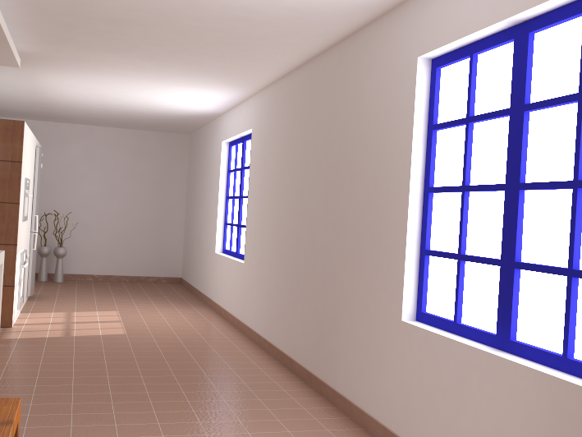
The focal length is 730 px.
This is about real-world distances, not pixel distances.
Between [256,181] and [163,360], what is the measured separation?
7.23 feet

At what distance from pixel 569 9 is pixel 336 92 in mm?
2481

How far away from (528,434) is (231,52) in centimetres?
391

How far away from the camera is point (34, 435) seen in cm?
389

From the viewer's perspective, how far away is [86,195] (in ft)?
38.9

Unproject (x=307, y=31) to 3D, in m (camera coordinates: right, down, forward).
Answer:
(0.11, -1.27, 4.95)

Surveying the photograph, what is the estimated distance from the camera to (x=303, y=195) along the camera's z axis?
5.83 m

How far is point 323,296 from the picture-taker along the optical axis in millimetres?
5219

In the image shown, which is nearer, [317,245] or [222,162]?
[317,245]

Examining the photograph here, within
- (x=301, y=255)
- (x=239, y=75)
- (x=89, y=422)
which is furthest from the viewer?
(x=239, y=75)

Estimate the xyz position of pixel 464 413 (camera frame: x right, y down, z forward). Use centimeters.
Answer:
(78, 88, 325)

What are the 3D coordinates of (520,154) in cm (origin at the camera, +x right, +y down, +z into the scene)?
(98, -28, 310)

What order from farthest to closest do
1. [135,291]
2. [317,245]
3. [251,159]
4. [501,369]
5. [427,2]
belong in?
[135,291] → [251,159] → [317,245] → [427,2] → [501,369]

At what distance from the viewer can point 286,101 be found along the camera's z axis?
6.50m

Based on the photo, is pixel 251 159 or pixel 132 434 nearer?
pixel 132 434

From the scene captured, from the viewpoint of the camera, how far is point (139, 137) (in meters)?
12.1

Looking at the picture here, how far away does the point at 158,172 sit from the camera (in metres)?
12.1

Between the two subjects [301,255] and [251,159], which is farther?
[251,159]

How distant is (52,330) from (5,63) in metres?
2.55

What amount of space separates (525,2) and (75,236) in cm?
996

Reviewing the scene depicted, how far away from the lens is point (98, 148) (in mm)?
11883

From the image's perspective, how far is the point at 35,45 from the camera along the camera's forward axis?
6009mm

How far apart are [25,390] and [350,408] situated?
6.95ft
